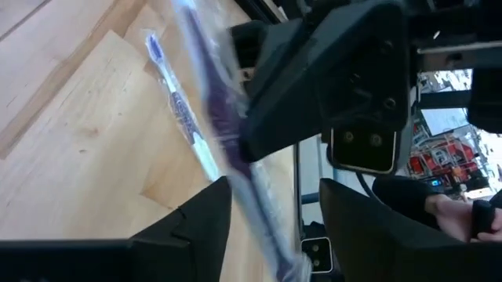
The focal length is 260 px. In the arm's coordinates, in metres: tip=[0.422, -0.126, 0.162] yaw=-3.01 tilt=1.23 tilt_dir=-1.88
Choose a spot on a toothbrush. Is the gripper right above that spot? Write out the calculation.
Toothbrush: at (236, 165)
Going straight down, the gripper lands at: (112, 250)
Offset right in the picture ≈ -0.028 m (as if seen from straight overhead; perspective puts the point's pixel right of the landing spot)
Offset up in the picture ≈ -0.004 m
Picture right, in the arm's axes = (cos(yaw), sin(yaw)) = (cos(-3.01), sin(-3.01)) = (-0.991, -0.131)
Picture up, in the arm's axes = (-sin(yaw), cos(yaw)) = (0.131, -0.991)
Move = offset right · picture right + offset up · picture up = -0.028 · (-0.991, -0.131) + (-0.004) · (0.131, -0.991) = (0.027, 0.008) m
New position = tip + move = (0.422, -0.126) + (0.027, 0.008) = (0.449, -0.118) m
Length of the move = √(0.027² + 0.008²) = 0.028 m
Lined up (within 0.02 m)? 0.028 ≥ 0.02, so no
